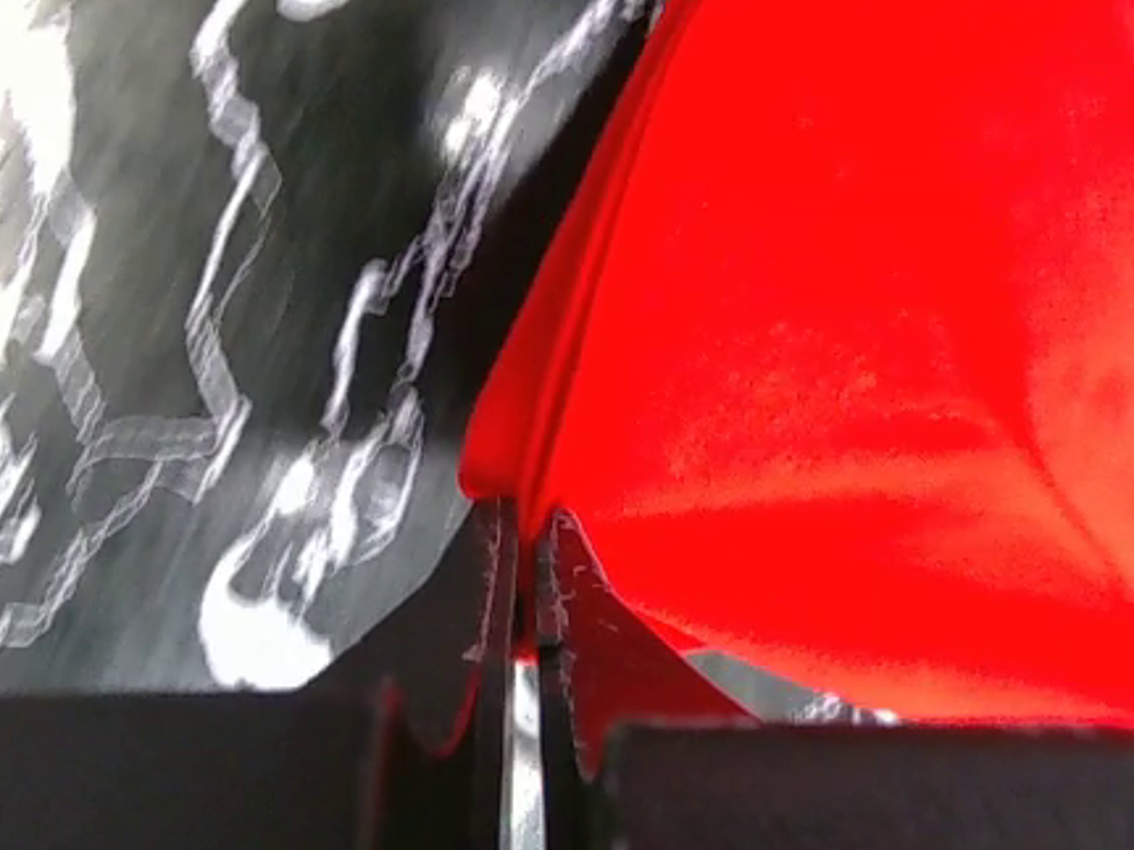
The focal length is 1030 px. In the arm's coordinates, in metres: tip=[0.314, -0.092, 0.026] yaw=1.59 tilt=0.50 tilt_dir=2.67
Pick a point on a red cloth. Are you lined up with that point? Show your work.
Red cloth: pixel (940, 367)
Where the gripper would land: (510, 490)
Offset right in the picture ≈ 0.072 m
Offset up in the picture ≈ 0.016 m
Picture right, in the arm's axes = (cos(yaw), sin(yaw)) = (cos(1.59), sin(1.59)) = (-0.019, 1.000)
Picture up, in the arm's axes = (-sin(yaw), cos(yaw)) = (-1.000, -0.019)
Move = offset right * picture right + offset up * picture up = 0.072 * (-0.019, 1.000) + 0.016 * (-1.000, -0.019) = (-0.017, 0.072) m
Goal = tip + move = (0.314, -0.092) + (-0.017, 0.072) = (0.297, -0.020) m
Distance to move = sqrt((-0.017)^2 + 0.072^2) = 0.074 m
Lined up (within 0.02 m)? 0.074 >= 0.02, so no
